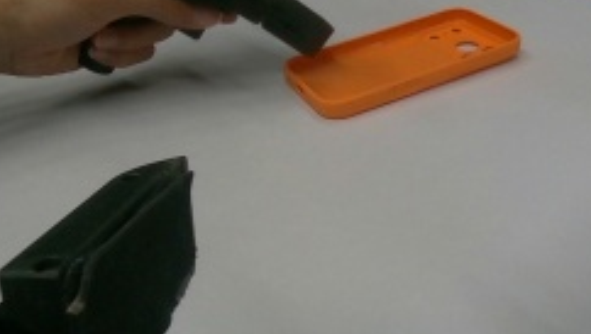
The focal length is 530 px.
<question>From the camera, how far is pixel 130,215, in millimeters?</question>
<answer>around 76 mm</answer>
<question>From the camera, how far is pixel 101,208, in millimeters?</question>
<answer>around 77 mm</answer>
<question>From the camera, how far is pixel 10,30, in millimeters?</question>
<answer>around 308 mm</answer>
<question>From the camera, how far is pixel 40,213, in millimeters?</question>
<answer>around 279 mm</answer>
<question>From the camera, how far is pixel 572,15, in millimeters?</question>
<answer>around 391 mm</answer>
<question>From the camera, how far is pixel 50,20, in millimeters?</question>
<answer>around 307 mm</answer>
